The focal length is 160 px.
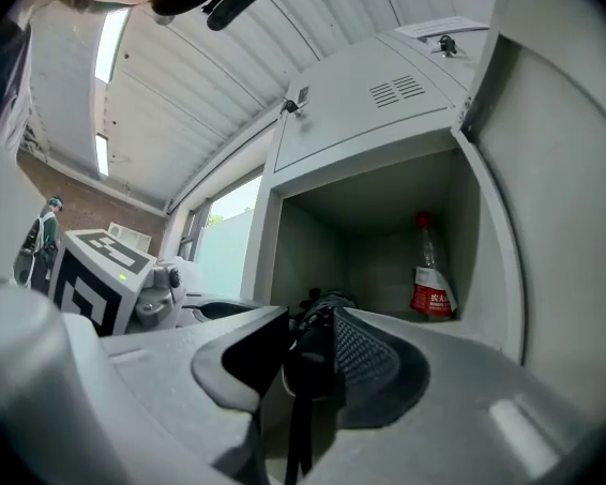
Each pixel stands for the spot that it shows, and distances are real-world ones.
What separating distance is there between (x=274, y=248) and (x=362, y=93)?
0.885 ft

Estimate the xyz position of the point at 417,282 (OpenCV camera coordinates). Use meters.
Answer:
(0.224, 0.083, 0.276)

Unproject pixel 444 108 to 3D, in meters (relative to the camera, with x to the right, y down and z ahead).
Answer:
(0.151, -0.141, 0.102)

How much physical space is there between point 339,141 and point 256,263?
7.47 inches

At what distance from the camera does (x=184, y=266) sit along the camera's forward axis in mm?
1105

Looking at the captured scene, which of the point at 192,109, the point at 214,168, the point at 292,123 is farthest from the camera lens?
the point at 214,168

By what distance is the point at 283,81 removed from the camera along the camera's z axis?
3.523 feet

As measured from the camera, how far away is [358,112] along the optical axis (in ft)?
0.56

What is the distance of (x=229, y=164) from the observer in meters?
1.78

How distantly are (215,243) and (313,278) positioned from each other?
2.12 meters

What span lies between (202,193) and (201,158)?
1.940 ft

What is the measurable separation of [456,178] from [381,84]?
180 millimetres

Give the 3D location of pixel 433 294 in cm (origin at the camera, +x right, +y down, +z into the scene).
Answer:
(23.8, 10.2, 24.3)

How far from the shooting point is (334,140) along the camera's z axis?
184 mm

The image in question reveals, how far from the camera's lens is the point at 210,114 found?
136.2 cm

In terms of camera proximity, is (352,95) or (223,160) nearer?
(352,95)

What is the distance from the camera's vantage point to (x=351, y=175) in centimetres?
18.2

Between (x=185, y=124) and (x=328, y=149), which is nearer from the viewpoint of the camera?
(x=328, y=149)

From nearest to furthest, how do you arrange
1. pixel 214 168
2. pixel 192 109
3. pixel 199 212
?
1. pixel 192 109
2. pixel 214 168
3. pixel 199 212

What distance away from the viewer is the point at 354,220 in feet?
1.27

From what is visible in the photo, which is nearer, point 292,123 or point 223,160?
point 292,123

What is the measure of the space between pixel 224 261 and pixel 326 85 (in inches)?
77.33

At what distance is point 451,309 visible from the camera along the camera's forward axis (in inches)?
8.89
